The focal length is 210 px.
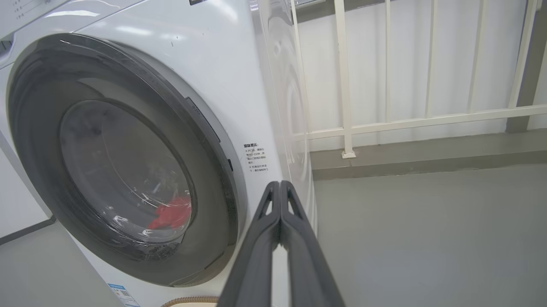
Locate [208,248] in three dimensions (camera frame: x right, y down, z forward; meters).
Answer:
(-0.112, 0.139, 0.366)

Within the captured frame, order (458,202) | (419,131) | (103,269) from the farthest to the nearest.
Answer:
(419,131) > (458,202) > (103,269)

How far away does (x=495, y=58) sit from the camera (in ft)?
3.088

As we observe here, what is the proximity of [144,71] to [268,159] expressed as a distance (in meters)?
0.190

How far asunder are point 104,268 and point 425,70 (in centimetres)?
153.9

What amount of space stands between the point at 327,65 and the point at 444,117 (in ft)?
2.179

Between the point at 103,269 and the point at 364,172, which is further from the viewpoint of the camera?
the point at 364,172

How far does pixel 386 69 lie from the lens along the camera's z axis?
1.062m

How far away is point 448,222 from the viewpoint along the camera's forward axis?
0.741 m

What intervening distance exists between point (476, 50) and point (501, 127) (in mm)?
513

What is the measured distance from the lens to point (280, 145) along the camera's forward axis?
325 mm

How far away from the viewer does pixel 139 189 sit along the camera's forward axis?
0.521 meters

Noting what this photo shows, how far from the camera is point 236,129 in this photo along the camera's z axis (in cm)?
30.5

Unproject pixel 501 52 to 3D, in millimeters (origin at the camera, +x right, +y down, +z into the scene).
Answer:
(1092, -555, 924)

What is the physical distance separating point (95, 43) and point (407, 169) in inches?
48.77

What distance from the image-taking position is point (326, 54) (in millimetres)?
1103

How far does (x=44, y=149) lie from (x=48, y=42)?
24.1cm

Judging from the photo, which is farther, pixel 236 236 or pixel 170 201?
pixel 170 201

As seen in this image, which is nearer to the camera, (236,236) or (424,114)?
(236,236)

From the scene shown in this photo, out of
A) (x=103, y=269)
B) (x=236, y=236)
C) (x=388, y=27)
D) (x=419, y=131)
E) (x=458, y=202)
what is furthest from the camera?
(x=419, y=131)

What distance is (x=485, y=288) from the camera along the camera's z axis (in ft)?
1.688

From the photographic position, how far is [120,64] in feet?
0.805

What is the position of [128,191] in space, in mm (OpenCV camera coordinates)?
(-368, 57, 532)
